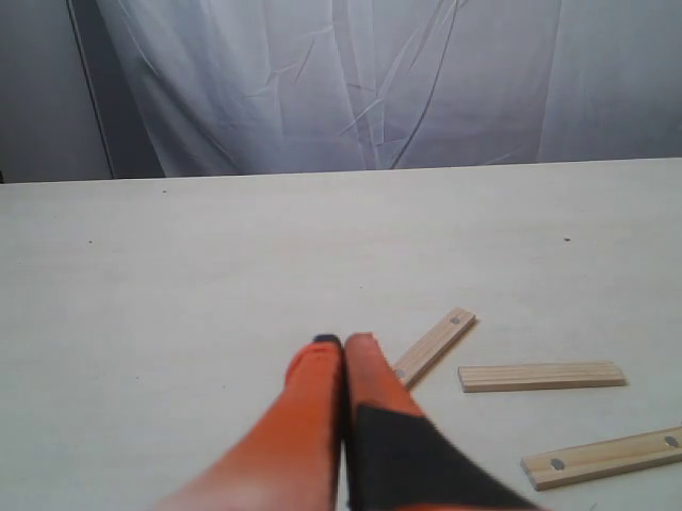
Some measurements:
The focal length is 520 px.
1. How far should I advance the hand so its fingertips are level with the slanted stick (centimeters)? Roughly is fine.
about 25cm
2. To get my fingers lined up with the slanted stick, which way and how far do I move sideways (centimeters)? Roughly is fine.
right 7cm
